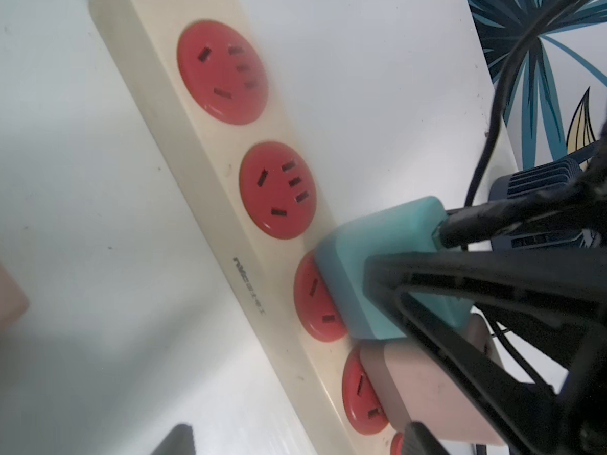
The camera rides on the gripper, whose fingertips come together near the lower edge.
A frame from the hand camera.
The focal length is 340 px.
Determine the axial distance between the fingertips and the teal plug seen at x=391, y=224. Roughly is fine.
5 centimetres

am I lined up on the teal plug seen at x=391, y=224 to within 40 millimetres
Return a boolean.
false

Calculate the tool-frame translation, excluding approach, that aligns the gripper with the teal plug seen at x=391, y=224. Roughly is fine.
3 centimetres to the right, then 4 centimetres up

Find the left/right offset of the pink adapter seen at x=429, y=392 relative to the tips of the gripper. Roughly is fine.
5 centimetres to the right

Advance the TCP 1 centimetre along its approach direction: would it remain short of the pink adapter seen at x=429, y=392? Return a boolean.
true

